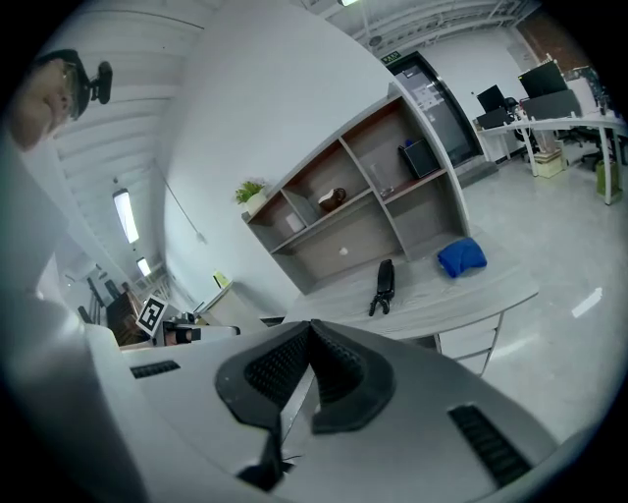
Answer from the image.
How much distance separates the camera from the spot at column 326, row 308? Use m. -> Roughly 0.652 m
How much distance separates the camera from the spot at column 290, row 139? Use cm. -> Roughly 60.9 cm
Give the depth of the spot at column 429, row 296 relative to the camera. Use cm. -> Roughly 37.2 cm
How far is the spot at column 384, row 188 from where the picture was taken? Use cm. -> Roughly 54.7 cm
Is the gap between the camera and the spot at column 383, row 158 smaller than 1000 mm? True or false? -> True
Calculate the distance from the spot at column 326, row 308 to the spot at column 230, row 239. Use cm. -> Roughly 103.5 cm
